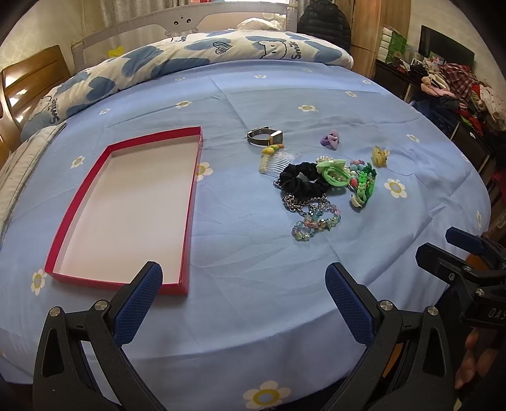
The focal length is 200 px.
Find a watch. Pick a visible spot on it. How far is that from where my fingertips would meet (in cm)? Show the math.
Where the fingertips would meet: at (243, 259), depth ≈ 13.1 cm
Watch: at (264, 138), depth ≈ 34.8 cm
Ahead = object depth - fingertip depth = 34.8 - 13.1 = 21.7 cm
Right of the fingertips ≈ 3.9 cm
Down from the fingertips ≈ -16.6 cm
Straight-line distance = sqrt(ahead^2 + right^2 + down^2) = sqrt(21.7^2 + 3.9^2 + (-16.6)^2) = 27.6 cm
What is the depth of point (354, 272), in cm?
17.3
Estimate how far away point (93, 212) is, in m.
0.24
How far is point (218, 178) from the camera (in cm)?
27.8
